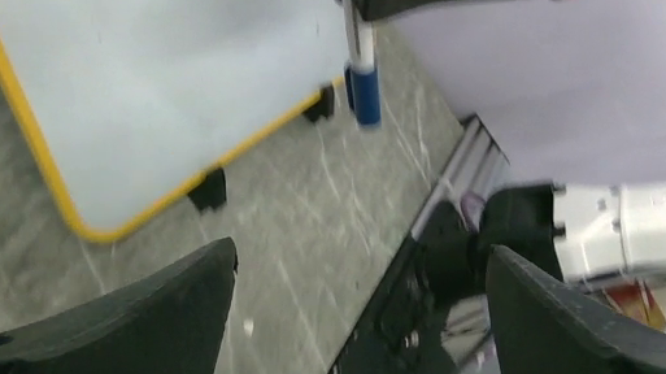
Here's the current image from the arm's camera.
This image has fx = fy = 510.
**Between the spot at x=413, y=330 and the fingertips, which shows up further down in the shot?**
the spot at x=413, y=330

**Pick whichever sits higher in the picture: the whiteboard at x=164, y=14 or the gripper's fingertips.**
the whiteboard at x=164, y=14

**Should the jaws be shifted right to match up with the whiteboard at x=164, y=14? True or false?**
false

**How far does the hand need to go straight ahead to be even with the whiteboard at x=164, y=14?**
approximately 17.3 cm

